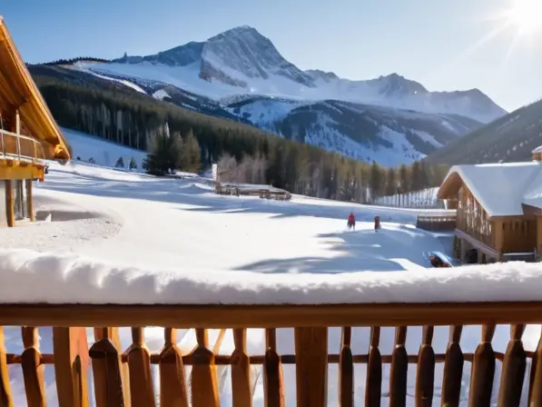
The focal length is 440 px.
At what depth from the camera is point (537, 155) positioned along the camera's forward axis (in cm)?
1718

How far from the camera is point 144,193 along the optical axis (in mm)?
32114

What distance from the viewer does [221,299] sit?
1093 millimetres

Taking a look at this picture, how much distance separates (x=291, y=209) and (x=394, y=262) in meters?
15.2

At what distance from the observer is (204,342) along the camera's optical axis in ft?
3.92

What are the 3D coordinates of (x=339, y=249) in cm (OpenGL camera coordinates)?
(260, -175, -1670)

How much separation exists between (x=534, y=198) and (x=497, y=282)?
1375 cm

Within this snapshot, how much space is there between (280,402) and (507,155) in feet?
286

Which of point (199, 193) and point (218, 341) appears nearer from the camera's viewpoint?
point (218, 341)

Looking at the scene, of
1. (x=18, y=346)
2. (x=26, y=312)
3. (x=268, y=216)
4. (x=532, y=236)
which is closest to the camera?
(x=26, y=312)

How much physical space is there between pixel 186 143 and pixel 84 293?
177ft

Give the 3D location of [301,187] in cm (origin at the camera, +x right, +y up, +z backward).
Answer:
(405, 209, -5738)

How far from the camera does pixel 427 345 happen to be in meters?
1.24

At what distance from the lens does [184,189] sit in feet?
118

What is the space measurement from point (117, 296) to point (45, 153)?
13.2 m

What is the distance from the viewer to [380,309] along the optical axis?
1.09m

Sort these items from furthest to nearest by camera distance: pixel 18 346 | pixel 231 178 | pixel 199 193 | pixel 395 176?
pixel 395 176 > pixel 231 178 > pixel 199 193 > pixel 18 346

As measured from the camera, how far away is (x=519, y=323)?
44.4 inches

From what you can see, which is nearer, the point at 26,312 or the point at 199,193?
the point at 26,312

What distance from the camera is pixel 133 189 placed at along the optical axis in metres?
34.3

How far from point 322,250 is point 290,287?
15498 mm

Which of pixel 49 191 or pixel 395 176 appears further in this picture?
pixel 395 176

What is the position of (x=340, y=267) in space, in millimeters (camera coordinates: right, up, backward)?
(2165, -1977, -13531)
